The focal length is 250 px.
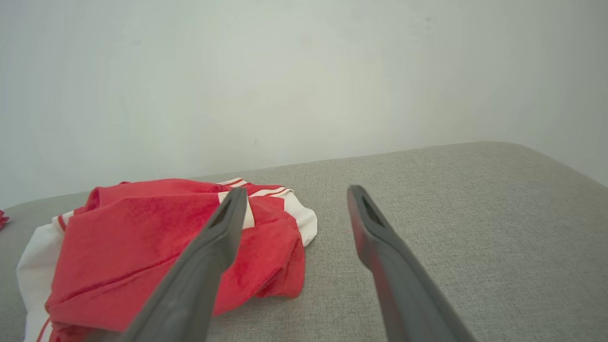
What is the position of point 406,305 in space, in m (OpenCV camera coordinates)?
(0.027, 0.035, 0.062)

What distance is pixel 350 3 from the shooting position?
47.6cm

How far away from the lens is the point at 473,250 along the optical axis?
0.215 m

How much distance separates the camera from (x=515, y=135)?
1.824ft

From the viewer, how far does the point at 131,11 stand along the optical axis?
1.607 ft

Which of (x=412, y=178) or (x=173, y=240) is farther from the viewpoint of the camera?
(x=412, y=178)

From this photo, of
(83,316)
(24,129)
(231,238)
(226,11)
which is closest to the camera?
(231,238)

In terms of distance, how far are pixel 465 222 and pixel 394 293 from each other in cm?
22.8

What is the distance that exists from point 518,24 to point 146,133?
806mm

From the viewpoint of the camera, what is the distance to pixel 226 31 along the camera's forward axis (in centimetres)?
49.9

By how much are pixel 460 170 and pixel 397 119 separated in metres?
0.240

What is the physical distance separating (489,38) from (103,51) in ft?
2.526

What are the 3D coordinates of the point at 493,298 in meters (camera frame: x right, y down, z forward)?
(0.141, 0.094, 0.176)

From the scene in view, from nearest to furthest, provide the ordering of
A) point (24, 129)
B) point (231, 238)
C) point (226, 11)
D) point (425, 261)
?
point (231, 238), point (425, 261), point (226, 11), point (24, 129)

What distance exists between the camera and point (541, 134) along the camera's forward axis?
552 millimetres

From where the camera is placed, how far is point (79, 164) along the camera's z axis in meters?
0.623

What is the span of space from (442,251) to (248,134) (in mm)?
466

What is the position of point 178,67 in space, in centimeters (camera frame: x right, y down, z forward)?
(-25.6, -21.3, 52.8)

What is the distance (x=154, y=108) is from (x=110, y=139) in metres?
0.148

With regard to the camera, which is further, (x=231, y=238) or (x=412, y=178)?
(x=412, y=178)

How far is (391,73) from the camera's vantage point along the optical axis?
52.0 cm

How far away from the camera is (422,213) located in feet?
0.878
